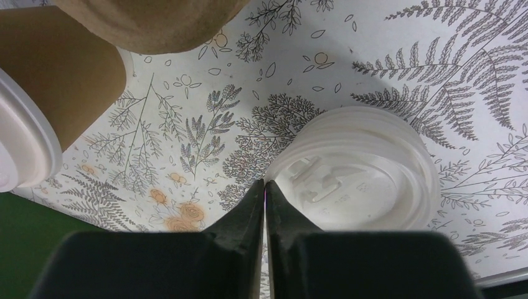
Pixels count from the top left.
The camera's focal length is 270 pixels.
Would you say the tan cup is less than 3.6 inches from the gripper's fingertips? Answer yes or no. No
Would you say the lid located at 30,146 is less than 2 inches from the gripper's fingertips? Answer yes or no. No
